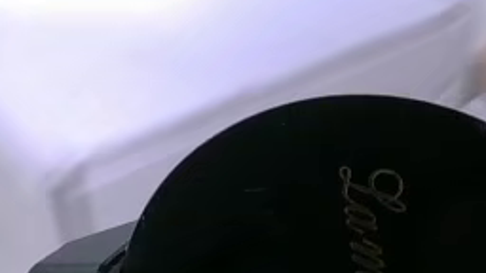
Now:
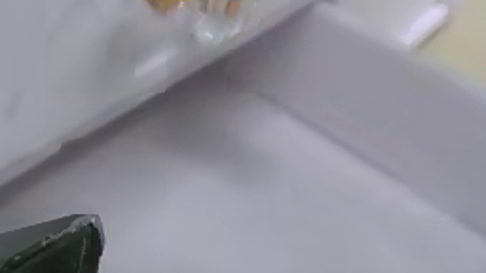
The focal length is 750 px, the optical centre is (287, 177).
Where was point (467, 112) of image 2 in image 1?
out of view
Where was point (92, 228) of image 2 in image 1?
on the gripper
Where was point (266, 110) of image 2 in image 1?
hidden
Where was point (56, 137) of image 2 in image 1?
out of view
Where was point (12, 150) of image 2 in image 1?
out of view
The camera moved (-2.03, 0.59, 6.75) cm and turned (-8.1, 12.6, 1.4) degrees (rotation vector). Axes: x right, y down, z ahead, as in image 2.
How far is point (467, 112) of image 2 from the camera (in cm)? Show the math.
Match in image 1: out of view, so can't triangulate
Depth ~ 19.9 cm
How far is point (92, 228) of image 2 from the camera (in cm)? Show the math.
Match in image 1: it moves with the camera, so can't triangulate
Depth ~ 9.0 cm
